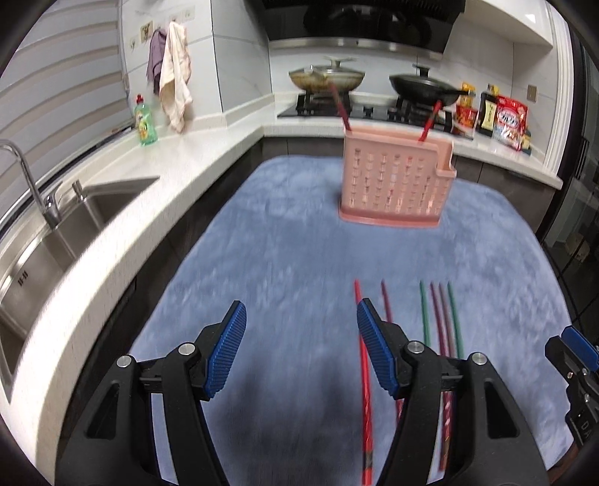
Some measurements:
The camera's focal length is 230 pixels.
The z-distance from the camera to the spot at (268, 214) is 0.396 metres.
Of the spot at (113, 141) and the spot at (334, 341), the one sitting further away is the spot at (113, 141).
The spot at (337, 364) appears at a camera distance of 0.206 metres.
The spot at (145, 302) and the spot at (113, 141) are 0.795 metres apart.
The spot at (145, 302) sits 0.298 metres from the camera.
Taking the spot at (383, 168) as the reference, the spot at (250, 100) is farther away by 0.564 metres.
